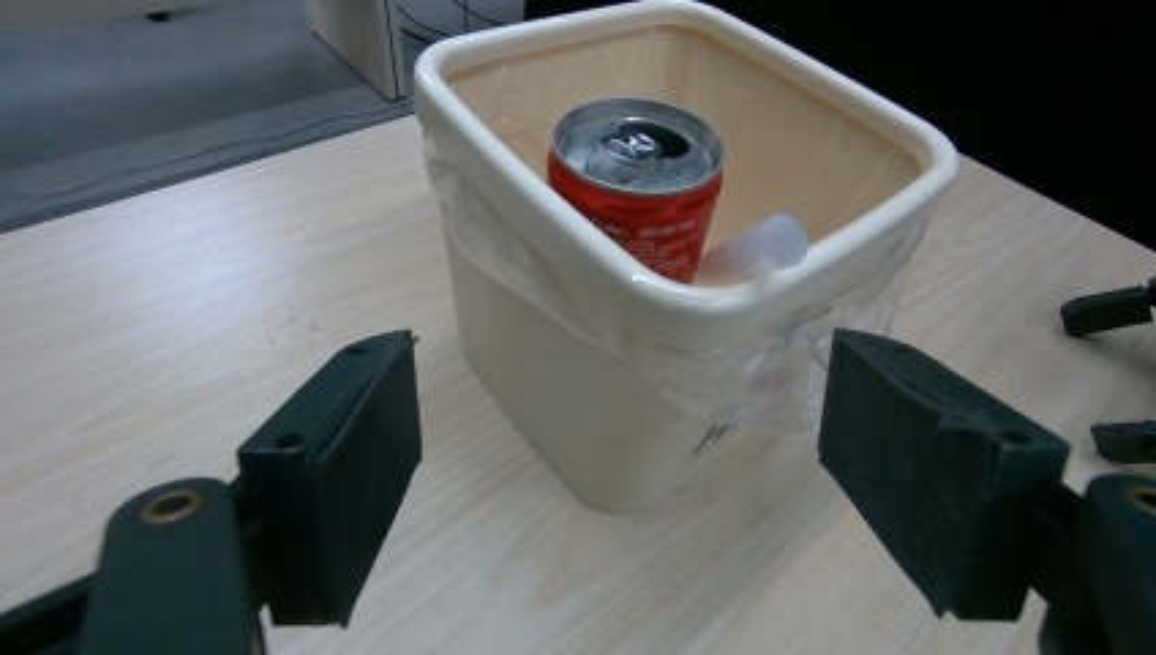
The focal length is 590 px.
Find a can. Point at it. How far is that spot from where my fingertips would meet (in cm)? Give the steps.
Where the fingertips would meet: at (628, 367), depth ~ 11.4 cm
Can: at (633, 186), depth ~ 17.2 cm
Ahead = object depth - fingertip depth = 17.2 - 11.4 = 5.8 cm
Right of the fingertips ~ 0.7 cm
Down from the fingertips ~ -4.9 cm
Total distance = sqrt(ahead**2 + right**2 + down**2) = sqrt(5.8**2 + 0.7**2 + (-4.9)**2) = 7.6 cm
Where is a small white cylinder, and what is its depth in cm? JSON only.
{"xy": [756, 252], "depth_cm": 14.0}
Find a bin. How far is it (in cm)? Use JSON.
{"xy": [546, 369], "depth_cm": 22.9}
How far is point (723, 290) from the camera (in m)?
0.155
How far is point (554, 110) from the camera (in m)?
0.272
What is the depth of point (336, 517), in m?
0.070
